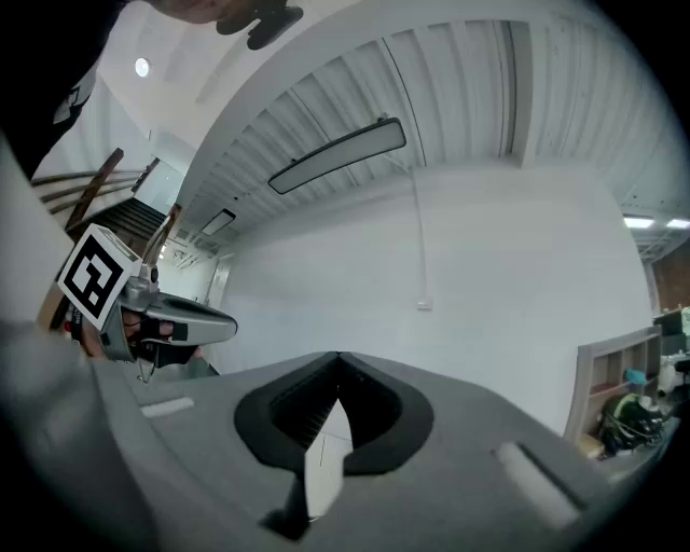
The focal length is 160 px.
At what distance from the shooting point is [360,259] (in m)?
1.296

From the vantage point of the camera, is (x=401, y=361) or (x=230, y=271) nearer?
(x=401, y=361)

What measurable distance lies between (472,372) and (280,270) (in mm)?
1896

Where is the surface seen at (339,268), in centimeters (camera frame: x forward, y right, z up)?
(137.2, -2.0, 2.3)

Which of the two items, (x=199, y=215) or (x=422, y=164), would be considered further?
(x=199, y=215)

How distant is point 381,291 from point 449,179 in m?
1.089

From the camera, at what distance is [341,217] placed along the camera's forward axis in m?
1.579

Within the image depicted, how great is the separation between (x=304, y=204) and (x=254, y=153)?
860 mm

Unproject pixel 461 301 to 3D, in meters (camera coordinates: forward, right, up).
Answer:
(0.824, 0.707, -0.174)

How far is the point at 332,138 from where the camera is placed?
3.895 ft

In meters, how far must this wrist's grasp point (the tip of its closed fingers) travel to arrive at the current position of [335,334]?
1.154

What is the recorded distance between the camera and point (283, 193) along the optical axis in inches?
55.84

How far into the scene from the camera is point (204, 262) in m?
3.856

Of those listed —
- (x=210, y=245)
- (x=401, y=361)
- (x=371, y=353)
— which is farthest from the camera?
(x=210, y=245)

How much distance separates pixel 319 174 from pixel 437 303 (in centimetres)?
125.6

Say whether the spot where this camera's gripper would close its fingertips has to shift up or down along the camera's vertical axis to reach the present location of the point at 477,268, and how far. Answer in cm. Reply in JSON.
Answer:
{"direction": "up", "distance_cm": 6.9}

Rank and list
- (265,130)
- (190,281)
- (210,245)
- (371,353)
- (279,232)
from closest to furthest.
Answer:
(371,353) < (265,130) < (279,232) < (210,245) < (190,281)

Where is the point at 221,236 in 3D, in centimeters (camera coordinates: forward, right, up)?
(289.2, -247.0, 72.2)

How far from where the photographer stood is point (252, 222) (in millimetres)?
2598

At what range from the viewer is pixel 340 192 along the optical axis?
1.734m

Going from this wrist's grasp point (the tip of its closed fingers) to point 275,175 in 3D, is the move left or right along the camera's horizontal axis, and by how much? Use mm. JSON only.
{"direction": "left", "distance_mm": 560}

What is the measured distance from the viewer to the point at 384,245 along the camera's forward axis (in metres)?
1.224

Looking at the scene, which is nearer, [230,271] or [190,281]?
[230,271]

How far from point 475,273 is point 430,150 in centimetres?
111.3

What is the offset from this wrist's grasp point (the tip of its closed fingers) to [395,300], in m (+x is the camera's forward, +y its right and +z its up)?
(0.937, 0.362, -0.137)

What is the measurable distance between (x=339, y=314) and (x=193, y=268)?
5.773 meters

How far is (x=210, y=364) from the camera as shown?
2.075 meters
